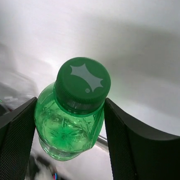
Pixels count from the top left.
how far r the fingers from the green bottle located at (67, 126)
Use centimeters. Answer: 4.3
